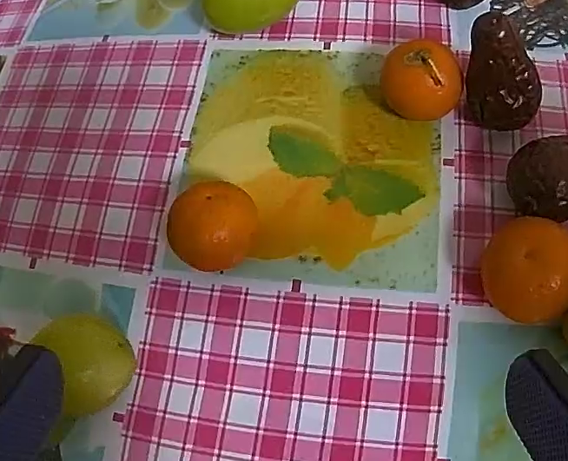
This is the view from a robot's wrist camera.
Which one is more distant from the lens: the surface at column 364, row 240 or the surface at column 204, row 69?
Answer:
The surface at column 204, row 69 sits farther back.
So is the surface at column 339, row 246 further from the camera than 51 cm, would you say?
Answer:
no
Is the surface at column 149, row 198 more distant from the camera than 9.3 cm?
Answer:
yes
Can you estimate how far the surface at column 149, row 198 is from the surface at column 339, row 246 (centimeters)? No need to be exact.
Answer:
About 9 cm apart.
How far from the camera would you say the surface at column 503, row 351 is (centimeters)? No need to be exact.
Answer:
I'd estimate 19 cm.
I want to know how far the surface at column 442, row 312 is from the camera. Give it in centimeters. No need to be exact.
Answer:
Its depth is about 20 cm.
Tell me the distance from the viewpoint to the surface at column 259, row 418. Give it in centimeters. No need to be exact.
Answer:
The surface at column 259, row 418 sits about 19 cm away.
